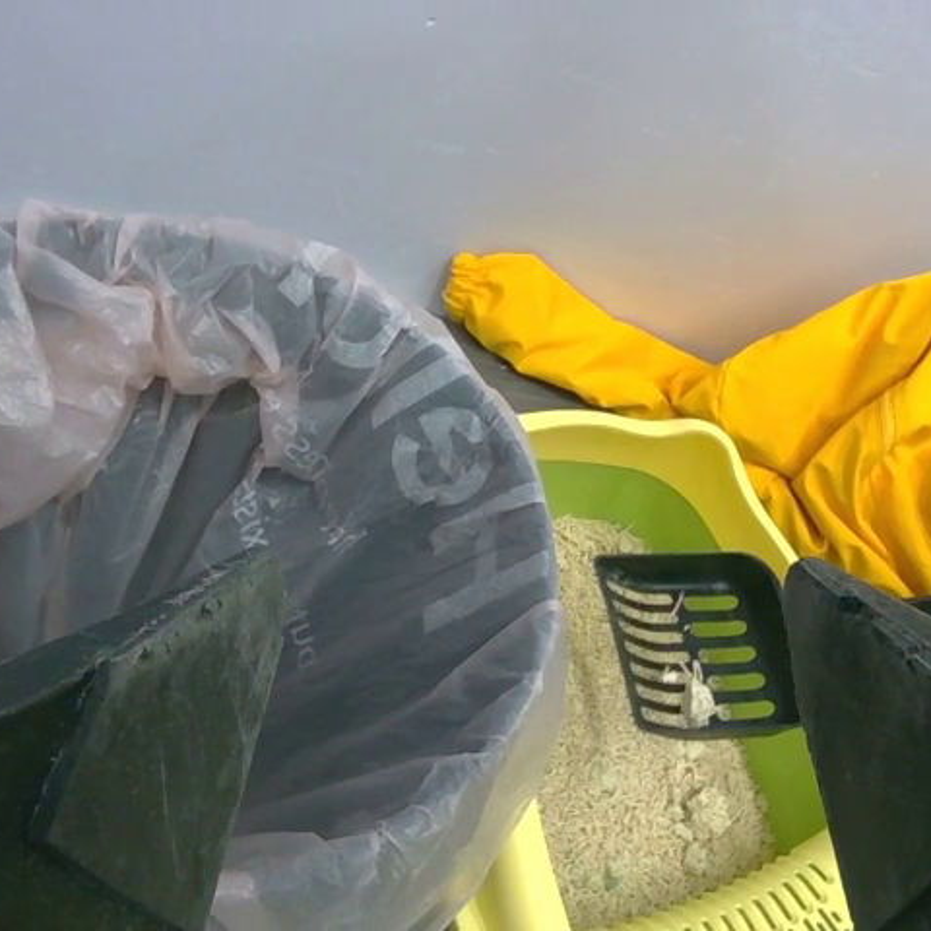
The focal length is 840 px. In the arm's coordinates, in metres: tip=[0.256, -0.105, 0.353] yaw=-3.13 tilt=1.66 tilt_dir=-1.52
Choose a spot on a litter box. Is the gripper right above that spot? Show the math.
Litter box: at (650, 476)
Where the gripper would land: (359, 801)
Gap right in the picture ≈ 0.200 m
Gap up in the picture ≈ 0.324 m
Picture right, in the arm's axes = (cos(yaw), sin(yaw)) = (cos(-3.13), sin(-3.13)) = (-1.000, -0.012)
Picture up, in the arm's axes = (-sin(yaw), cos(yaw)) = (0.012, -1.000)
Move = gap right * picture right + gap up * picture up = 0.200 * (-1.000, -0.012) + 0.324 * (0.012, -1.000) = (-0.196, -0.326) m
Target = tip + move = (0.256, -0.105) + (-0.196, -0.326) = (0.060, -0.431) m
Length of the move = sqrt((-0.196)^2 + (-0.326)^2) = 0.380 m
Lined up (within 0.02 m)? 0.380 >= 0.02, so no
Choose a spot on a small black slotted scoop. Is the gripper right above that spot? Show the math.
Small black slotted scoop: at (697, 615)
Where the gripper would land: (359, 801)
Gap right in the picture ≈ 0.182 m
Gap up in the picture ≈ 0.167 m
Picture right, in the arm's axes = (cos(yaw), sin(yaw)) = (cos(-3.13), sin(-3.13)) = (-1.000, -0.012)
Picture up, in the arm's axes = (-sin(yaw), cos(yaw)) = (0.012, -1.000)
Move = gap right * picture right + gap up * picture up = 0.182 * (-1.000, -0.012) + 0.167 * (0.012, -1.000) = (-0.180, -0.169) m
Target = tip + move = (0.256, -0.105) + (-0.180, -0.169) = (0.076, -0.274) m
Length of the move = sqrt((-0.180)^2 + (-0.169)^2) = 0.247 m
Lined up (within 0.02 m)? 0.247 >= 0.02, so no
